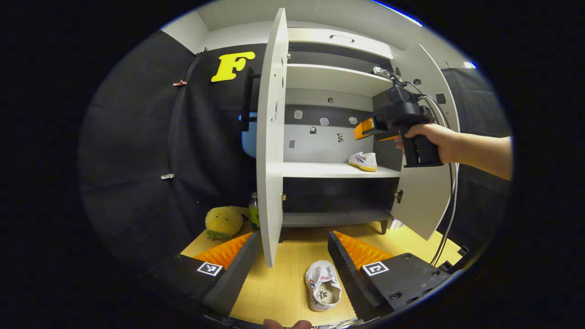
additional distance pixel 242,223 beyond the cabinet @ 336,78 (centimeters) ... 16.6
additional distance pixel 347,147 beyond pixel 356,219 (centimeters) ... 24.3
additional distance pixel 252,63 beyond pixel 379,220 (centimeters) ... 27.6
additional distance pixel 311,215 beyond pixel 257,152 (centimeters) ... 31.9
